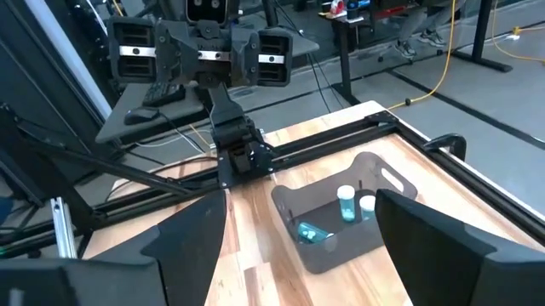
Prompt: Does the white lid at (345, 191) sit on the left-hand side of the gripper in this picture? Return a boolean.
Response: false

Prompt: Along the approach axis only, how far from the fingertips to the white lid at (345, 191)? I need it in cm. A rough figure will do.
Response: approximately 29 centimeters

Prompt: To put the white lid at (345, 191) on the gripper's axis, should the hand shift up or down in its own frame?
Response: down

